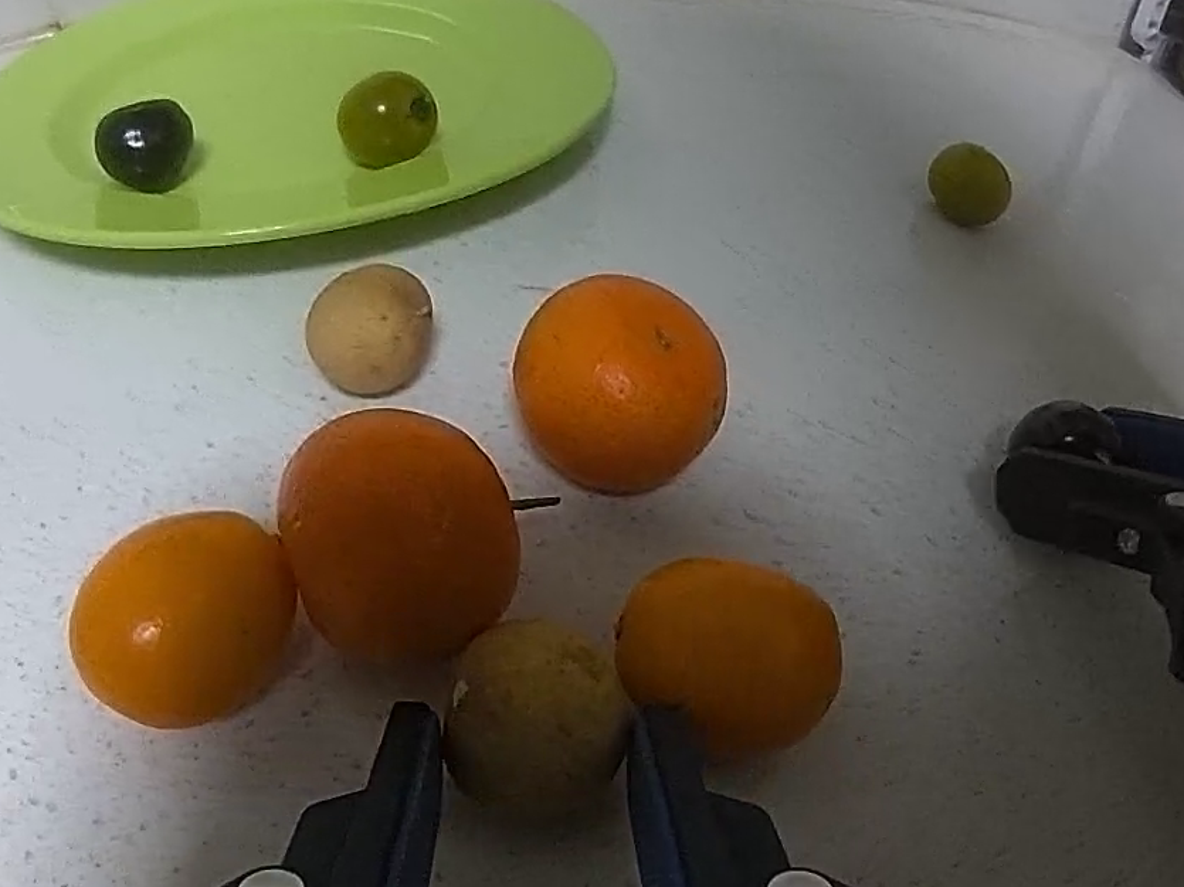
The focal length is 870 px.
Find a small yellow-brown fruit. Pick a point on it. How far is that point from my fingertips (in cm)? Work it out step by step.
Where the fingertips would meet: pixel (532, 735), depth ≈ 13.1 cm
Small yellow-brown fruit: pixel (538, 710), depth ≈ 11.3 cm
Forward = object depth - fingertip depth = 11.3 - 13.1 = -1.8 cm
Right of the fingertips ≈ 0.1 cm
Down from the fingertips ≈ -0.8 cm
Straight-line distance = sqrt(forward^2 + right^2 + down^2) = sqrt((-1.8)^2 + 0.1^2 + (-0.8)^2) = 2.0 cm
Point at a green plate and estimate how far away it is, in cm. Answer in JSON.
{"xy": [502, 44], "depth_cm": 27.9}
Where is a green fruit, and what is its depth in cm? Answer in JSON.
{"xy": [384, 118], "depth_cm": 21.4}
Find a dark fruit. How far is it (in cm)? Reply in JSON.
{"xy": [143, 143], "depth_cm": 20.4}
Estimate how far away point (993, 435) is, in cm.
19.2
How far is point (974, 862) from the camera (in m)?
0.126
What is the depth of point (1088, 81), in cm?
40.6
